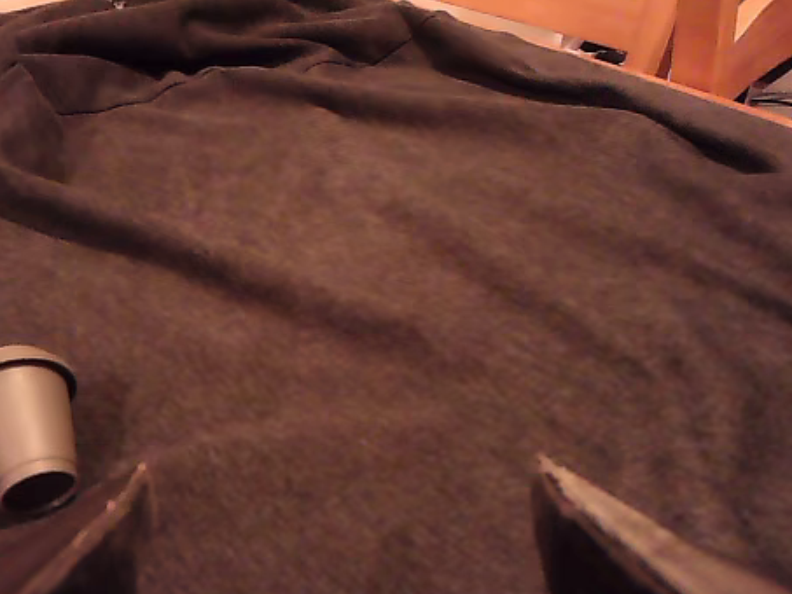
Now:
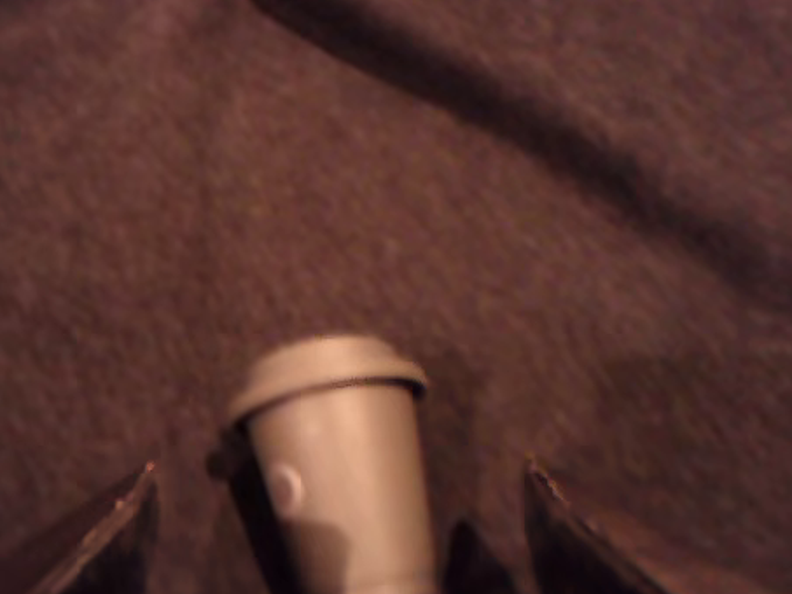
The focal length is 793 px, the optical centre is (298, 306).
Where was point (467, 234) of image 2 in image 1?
[129, 317]
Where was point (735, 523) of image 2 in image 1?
[278, 432]
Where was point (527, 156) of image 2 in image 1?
[172, 273]
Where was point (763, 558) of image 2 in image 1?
[292, 446]
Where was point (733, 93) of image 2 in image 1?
[303, 226]
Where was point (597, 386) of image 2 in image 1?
[203, 381]
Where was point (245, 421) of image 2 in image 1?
out of view
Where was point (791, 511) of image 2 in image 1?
[312, 422]
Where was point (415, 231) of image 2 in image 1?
[95, 319]
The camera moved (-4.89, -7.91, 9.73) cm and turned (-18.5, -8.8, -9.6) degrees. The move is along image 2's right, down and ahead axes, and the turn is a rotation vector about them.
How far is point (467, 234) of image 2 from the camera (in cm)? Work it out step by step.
Same point in image 1: (129, 317)
Lens distortion: small
Corrected for the turn = (129, 317) rotated by (18.5, 8.8, 9.6) degrees = (271, 36)
Parallax in y = 36 − 234 = -198 px
Pixels from centre = 36 − 306 = -270 px
Depth = (focal length × move down − pixels from centre × move ahead) ÷ parallax = (793 × (-7.91) − (-270) × 9.73) ÷ (-198) = (-6272.63 − (-2627.1)) ÷ (-198) = -3645.53 ÷ (-198) = 18.4 cm
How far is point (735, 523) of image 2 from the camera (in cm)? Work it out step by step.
Same point in image 1: (278, 432)
Lens distortion: small
Corrected for the turn = (278, 432) rotated by (18.5, 8.8, 9.6) degrees = (402, 180)
Parallax in y = 180 − 523 = -343 px
Pixels from centre = 180 − 306 = -126 px
Depth = (focal length × move down − pixels from centre × move ahead) ÷ parallax = (793 × (-7.91) − (-126) × 9.73) ÷ (-343) = (-6272.63 − (-1225.98)) ÷ (-343) = -5046.65 ÷ (-343) = 14.7 cm
